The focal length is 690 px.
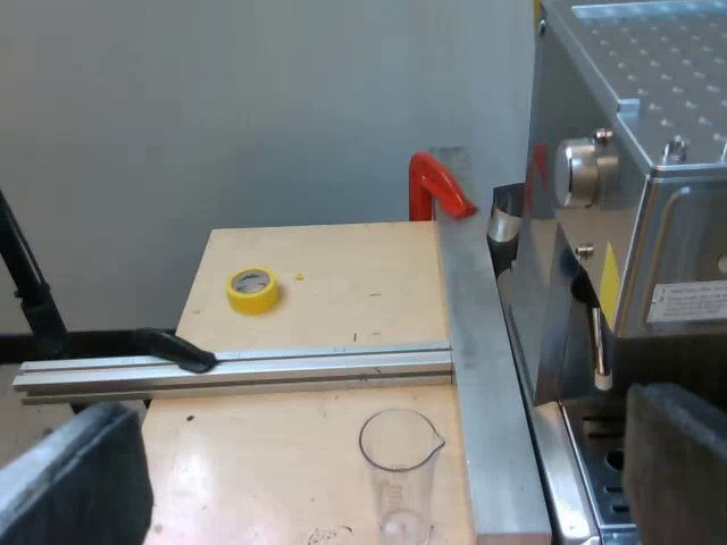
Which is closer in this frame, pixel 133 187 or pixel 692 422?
pixel 692 422

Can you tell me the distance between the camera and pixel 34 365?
2.134ft

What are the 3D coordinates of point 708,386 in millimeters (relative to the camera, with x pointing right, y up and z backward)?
(259, -75, -536)

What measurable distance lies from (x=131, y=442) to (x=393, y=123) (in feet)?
3.014

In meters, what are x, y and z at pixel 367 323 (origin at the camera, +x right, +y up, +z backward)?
(-0.005, -0.034, -0.707)

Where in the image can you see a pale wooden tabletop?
(341, 262)

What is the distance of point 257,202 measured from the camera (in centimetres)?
106.9

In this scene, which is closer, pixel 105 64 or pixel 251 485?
pixel 251 485

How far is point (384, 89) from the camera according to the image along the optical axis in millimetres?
958

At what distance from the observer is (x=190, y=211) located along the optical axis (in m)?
1.086

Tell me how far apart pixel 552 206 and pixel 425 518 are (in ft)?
0.775

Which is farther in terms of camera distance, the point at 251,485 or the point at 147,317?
the point at 147,317

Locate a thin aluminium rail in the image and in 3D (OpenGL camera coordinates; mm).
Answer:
(239, 369), at (-122, -73, -629)

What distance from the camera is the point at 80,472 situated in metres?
0.091

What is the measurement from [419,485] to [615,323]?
0.175m

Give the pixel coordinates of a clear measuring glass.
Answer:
(400, 455)

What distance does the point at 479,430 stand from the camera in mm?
527

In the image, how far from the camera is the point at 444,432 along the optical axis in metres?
0.595

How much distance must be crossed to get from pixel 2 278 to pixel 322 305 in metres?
0.665

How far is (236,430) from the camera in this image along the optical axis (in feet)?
1.991
